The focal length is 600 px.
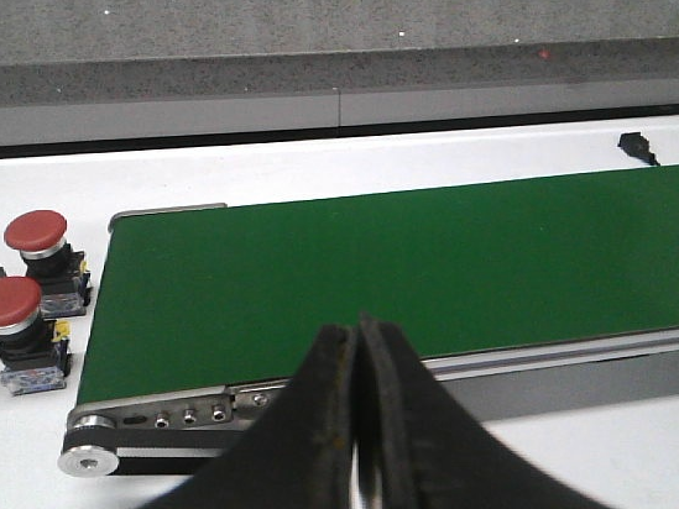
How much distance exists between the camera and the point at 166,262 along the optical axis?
39.1 centimetres

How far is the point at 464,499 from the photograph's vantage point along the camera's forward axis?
6.3 cm

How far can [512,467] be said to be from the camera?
0.230ft

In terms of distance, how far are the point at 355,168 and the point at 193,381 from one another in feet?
1.01

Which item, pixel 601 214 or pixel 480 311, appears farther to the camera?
pixel 601 214

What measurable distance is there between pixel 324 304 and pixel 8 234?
21.5 cm

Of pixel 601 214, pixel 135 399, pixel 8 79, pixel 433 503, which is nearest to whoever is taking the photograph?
pixel 433 503

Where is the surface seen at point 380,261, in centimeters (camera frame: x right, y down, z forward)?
(2.6, 0.4, 39.1)

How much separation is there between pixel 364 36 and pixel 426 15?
8.4cm

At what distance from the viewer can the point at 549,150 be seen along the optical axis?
59.9cm

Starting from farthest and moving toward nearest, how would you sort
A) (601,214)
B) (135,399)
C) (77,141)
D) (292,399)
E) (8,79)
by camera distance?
(77,141), (8,79), (601,214), (135,399), (292,399)

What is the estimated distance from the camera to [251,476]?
69 mm

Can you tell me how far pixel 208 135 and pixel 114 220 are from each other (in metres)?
0.21

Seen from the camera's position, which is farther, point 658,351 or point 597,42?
point 597,42

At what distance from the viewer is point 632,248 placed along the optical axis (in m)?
0.40

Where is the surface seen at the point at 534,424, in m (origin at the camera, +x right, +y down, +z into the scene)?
(0.123, 0.106, 0.385)

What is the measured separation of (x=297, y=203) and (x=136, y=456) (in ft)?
0.64

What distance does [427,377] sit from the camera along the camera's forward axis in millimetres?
95

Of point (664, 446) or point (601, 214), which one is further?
point (601, 214)

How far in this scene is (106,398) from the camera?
31.8 centimetres

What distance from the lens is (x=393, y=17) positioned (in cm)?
60.3

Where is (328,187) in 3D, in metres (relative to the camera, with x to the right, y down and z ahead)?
(-0.010, -0.062, 0.558)

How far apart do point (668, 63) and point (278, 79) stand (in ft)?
1.27
